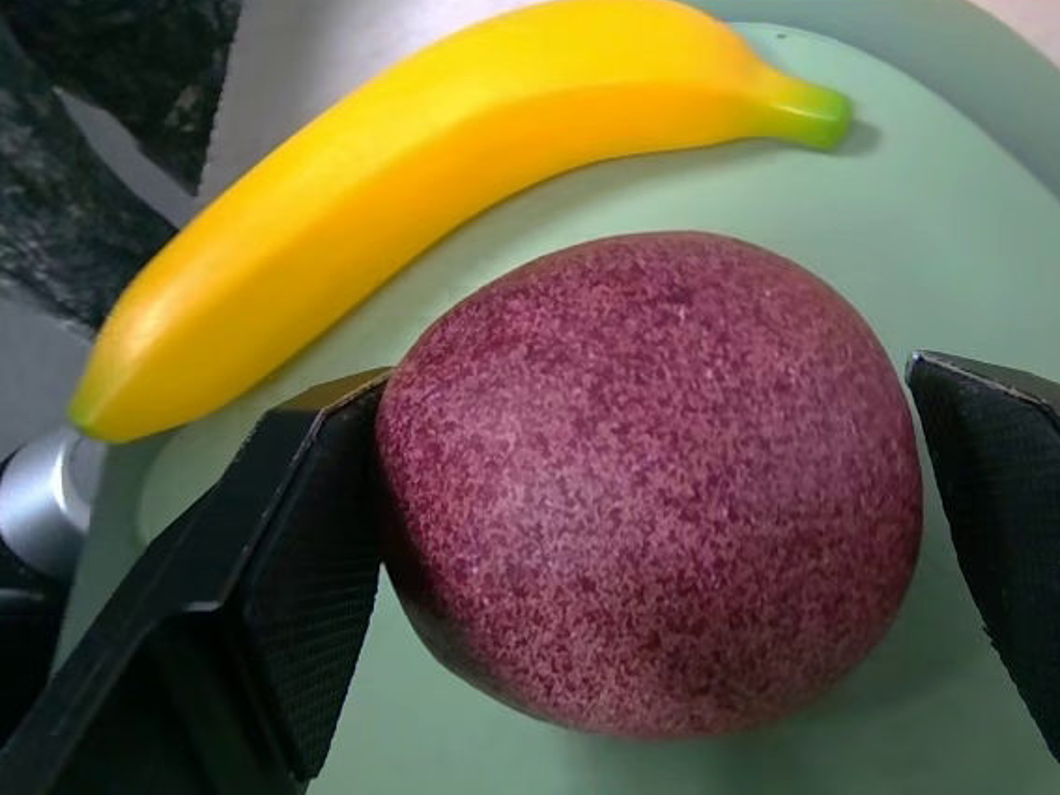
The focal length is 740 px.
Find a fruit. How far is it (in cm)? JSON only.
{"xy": [645, 479], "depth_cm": 6.6}
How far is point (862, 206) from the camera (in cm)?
13.6
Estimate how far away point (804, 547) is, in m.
0.066
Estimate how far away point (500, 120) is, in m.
0.151
